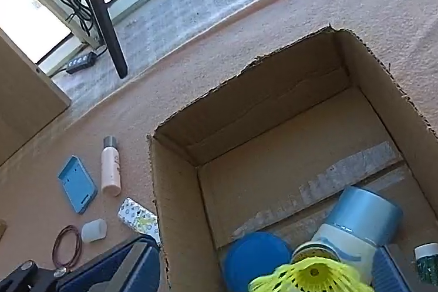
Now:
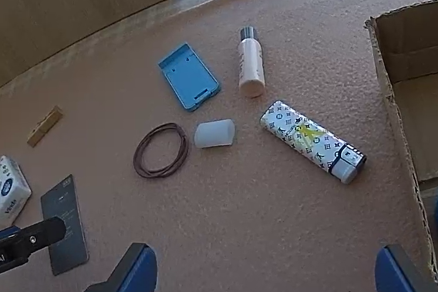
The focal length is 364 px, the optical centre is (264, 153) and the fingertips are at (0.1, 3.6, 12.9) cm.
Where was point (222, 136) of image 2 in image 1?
[96, 233]
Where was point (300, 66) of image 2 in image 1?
[144, 163]
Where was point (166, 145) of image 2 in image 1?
[69, 243]
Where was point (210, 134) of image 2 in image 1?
[89, 232]
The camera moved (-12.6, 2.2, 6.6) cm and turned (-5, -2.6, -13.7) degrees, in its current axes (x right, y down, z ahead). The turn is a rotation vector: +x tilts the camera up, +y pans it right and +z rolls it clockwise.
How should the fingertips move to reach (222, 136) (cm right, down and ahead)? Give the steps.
Same point in image 1: (96, 233)
Lens distortion: too large to triangulate
Depth ~ 26.1 cm
Right of the camera = (x - centre x) * depth / focal length = (222 - 264) * 26.1 / 364 = -3.0 cm
Down from the camera = (y - centre y) * depth / focal length = (136 - 153) * 26.1 / 364 = -1.2 cm
From the fingertips = (right, down, depth) - fingertips = (-3.0, -1.2, 26.1) - (0.1, 3.6, 12.9) = (-3.1, -4.8, 13.2) cm
Between the fingers? no
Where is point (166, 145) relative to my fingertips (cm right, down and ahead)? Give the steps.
Same point in image 1: (69, 243)
Lens distortion: too large to triangulate
Depth ~ 29.1 cm
Right of the camera ~ -8.1 cm
Down from the camera ~ -0.6 cm
From the fingertips = (right, down, depth) - fingertips = (-8.1, -0.6, 29.1) - (0.1, 3.6, 12.9) = (-8.2, -4.2, 16.2) cm
Between the fingers? no
